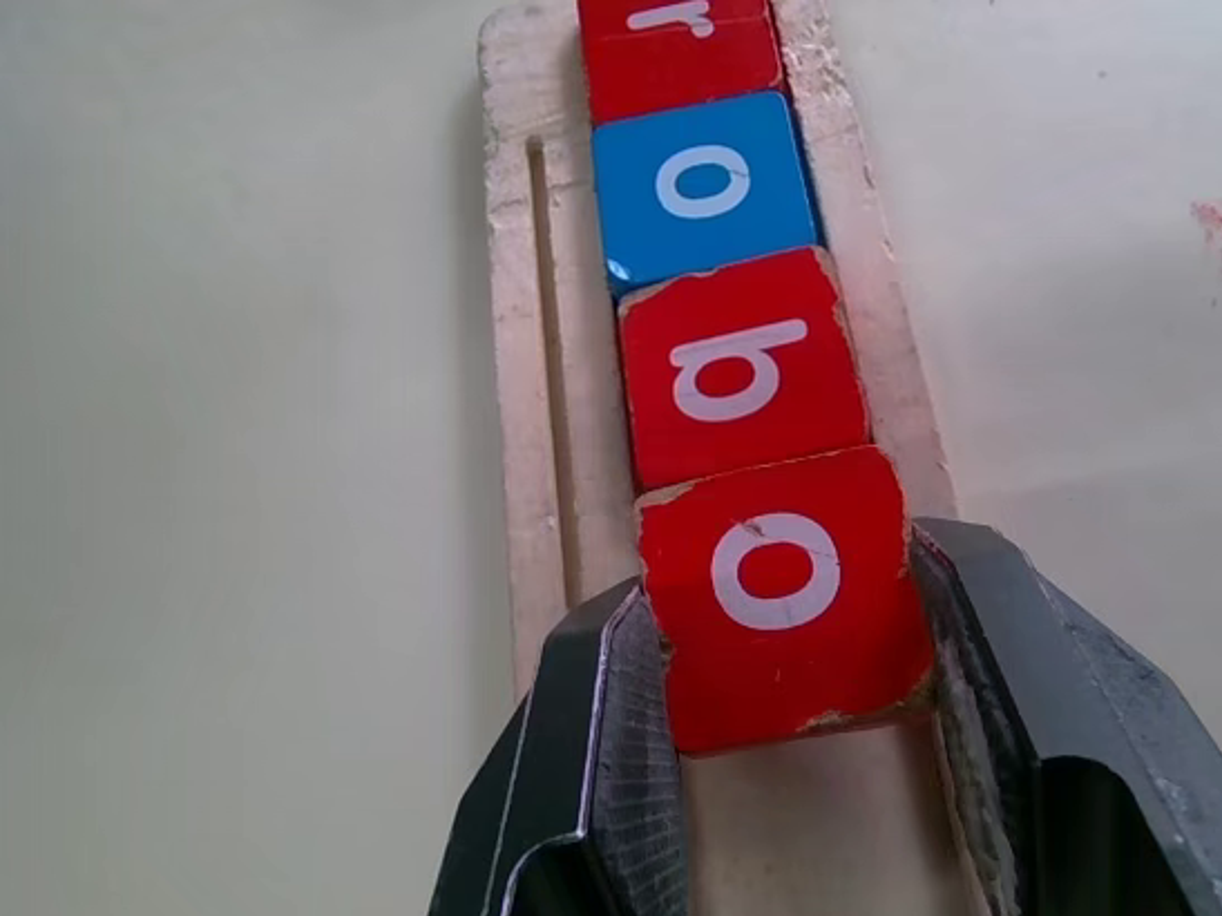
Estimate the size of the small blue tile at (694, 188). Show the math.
Physical size ~ 3.0 cm
Endpoints: (599, 212), (800, 162)
Apparent size = sqrt((800 - 599)**2 + (212 - 162)**2) = 207 px
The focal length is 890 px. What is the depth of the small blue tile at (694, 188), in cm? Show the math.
Depth = focal length * physical size / apparent size = 890 * 3.0 / 207 = 12.9 cm
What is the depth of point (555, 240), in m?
0.134
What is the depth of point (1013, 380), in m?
0.126
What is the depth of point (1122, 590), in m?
0.114
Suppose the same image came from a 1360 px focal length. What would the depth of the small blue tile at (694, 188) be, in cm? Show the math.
Depth = focal length * physical size / apparent size = 1360 * 3.0 / 207 = 19.7 cm
